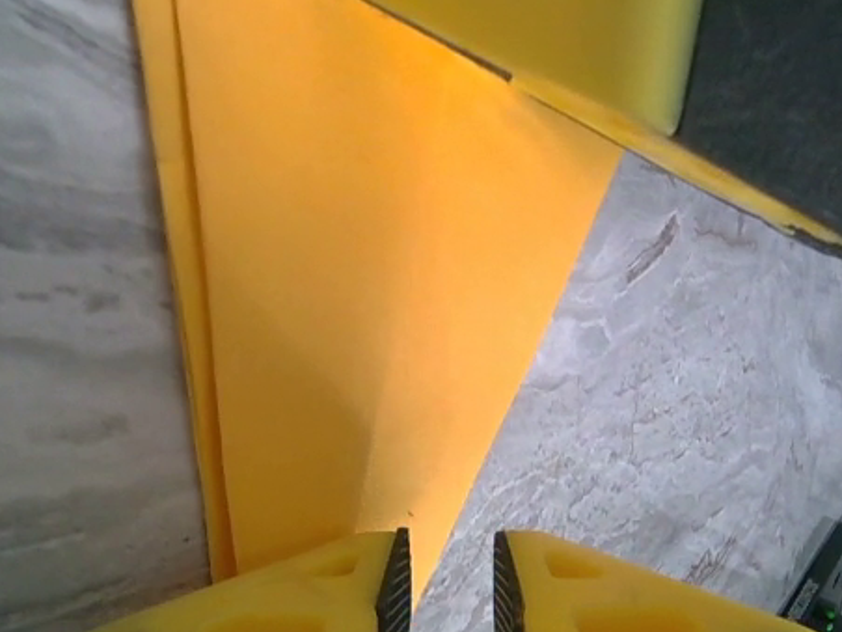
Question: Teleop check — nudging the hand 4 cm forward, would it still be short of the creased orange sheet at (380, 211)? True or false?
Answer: False.

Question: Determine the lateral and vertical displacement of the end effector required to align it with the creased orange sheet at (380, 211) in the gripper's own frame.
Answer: Left by 0.9 cm / up by 4.2 cm.

